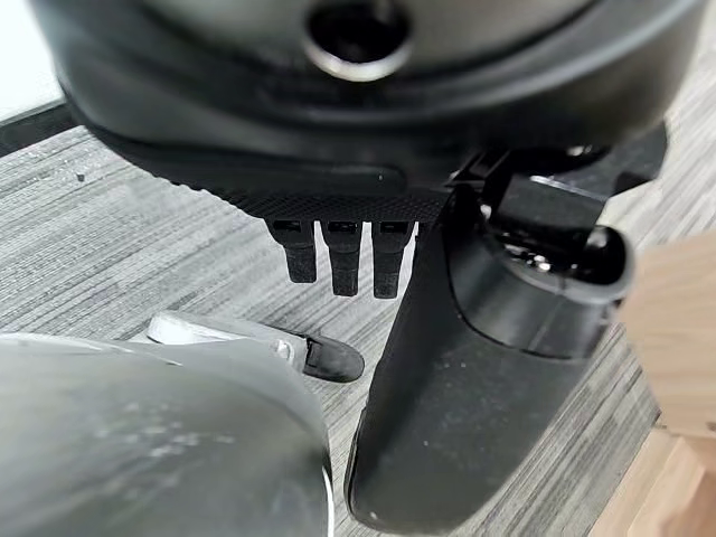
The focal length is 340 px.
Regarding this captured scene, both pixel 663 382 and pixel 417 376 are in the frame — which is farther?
pixel 663 382

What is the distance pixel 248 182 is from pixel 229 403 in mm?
90

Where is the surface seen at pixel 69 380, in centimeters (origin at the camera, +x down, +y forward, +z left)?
(2.9, 10.0, 9.0)

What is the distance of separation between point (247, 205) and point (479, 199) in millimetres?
58

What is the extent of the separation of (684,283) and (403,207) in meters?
0.79

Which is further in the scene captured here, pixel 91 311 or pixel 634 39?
pixel 91 311

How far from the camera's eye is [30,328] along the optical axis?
1.506ft

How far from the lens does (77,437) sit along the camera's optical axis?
0.277 feet

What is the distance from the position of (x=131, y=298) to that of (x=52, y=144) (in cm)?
26.3

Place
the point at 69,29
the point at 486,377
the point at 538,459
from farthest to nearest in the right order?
the point at 538,459 → the point at 486,377 → the point at 69,29

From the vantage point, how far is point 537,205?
0.183ft

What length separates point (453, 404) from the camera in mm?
66

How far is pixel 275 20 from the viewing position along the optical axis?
4.1 cm

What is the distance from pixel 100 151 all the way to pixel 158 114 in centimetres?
64.2

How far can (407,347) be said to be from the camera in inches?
2.69

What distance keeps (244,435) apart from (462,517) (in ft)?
0.23

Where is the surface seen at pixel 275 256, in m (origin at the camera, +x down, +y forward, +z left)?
(-0.042, 0.579, 0.169)

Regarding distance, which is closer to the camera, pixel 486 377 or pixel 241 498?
pixel 486 377

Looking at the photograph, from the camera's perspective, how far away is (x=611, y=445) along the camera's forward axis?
71.2 centimetres

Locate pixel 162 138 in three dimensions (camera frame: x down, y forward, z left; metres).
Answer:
(-0.022, 0.053, 0.033)

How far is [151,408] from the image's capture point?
10.3 centimetres

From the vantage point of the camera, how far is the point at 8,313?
454mm

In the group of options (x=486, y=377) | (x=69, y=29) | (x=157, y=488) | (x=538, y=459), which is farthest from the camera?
(x=538, y=459)
